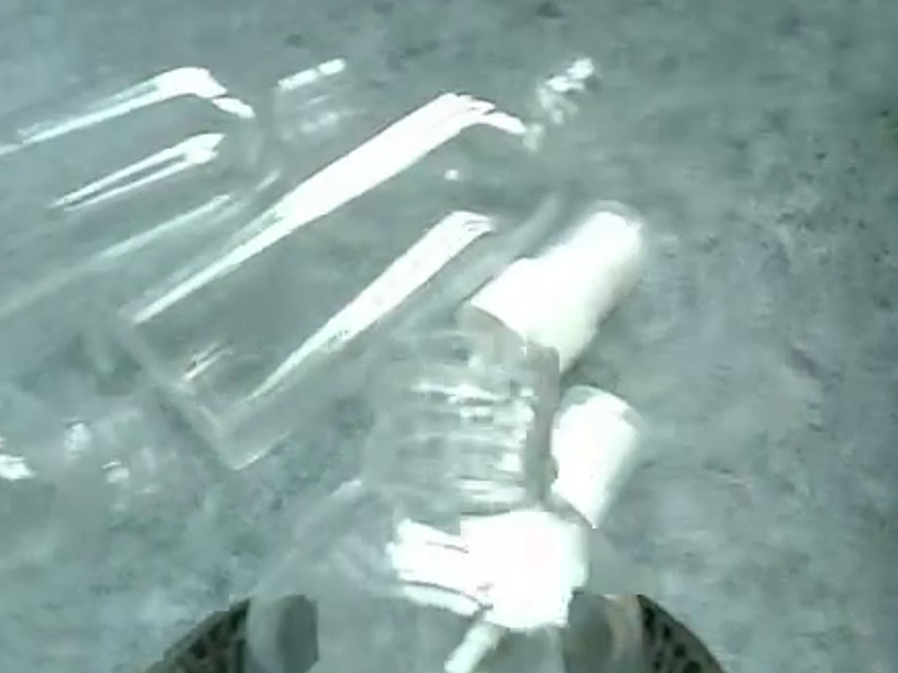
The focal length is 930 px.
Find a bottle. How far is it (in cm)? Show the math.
Position in the image: (442, 657)
Edges: (246, 627), (640, 627)
Size in the image = 640 − 246 = 394 px
Real size ≈ 4.7 cm
Depth = focal length × real size ÷ size in the image = 930 × 4.7 ÷ 394 = 11.1 cm
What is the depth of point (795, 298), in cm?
19.8
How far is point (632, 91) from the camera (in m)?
0.224
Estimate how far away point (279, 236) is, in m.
0.212
